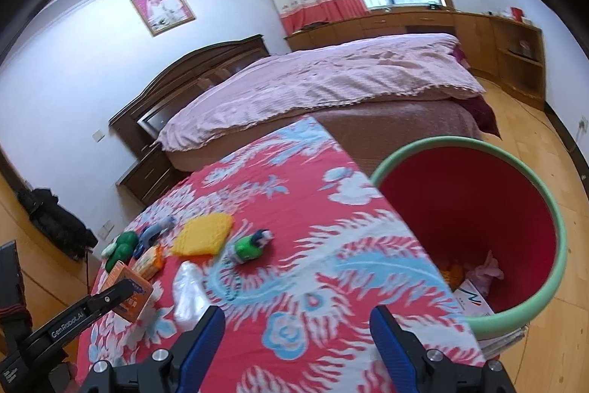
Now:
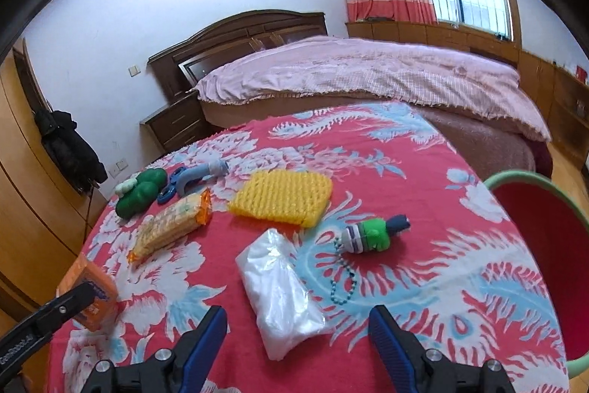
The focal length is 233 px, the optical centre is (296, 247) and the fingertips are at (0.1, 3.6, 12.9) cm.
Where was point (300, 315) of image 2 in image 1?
[198, 310]
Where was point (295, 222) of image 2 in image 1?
[207, 252]
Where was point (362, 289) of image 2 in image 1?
[243, 287]
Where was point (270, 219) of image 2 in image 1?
[194, 254]
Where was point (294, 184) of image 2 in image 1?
[204, 226]
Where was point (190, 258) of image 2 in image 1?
[155, 292]
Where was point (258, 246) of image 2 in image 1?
[178, 274]
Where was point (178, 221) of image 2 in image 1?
[143, 269]
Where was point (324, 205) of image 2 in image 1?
[225, 235]
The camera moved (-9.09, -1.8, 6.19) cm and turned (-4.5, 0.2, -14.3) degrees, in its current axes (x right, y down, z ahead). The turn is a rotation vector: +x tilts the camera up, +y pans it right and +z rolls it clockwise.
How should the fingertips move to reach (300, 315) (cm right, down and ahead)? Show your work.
Same point in image 1: (198, 310)
Lens distortion: too large to triangulate
Depth ≈ 11.3 cm
Right of the camera = (x - centre x) · depth / focal length = (300 - 296) · 11.3 / 233 = 0.2 cm
Down from the camera = (y - centre y) · depth / focal length = (315 - 247) · 11.3 / 233 = 3.3 cm
Offset = (right, down, depth) - fingertips = (0.2, 3.3, 11.3) - (0.1, 3.6, 12.9) = (0.1, -0.3, -1.6) cm
Between the fingers? yes
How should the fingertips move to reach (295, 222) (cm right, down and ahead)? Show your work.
Same point in image 1: (207, 252)
Lens distortion: too large to triangulate
Depth ≈ 17.0 cm
Right of the camera = (x - centre x) · depth / focal length = (295 - 296) · 17.0 / 233 = -0.1 cm
Down from the camera = (y - centre y) · depth / focal length = (222 - 247) · 17.0 / 233 = -1.8 cm
Offset = (right, down, depth) - fingertips = (-0.1, -1.8, 17.0) - (0.1, 3.6, 12.9) = (-0.2, -5.4, 4.1) cm
Between the fingers? no
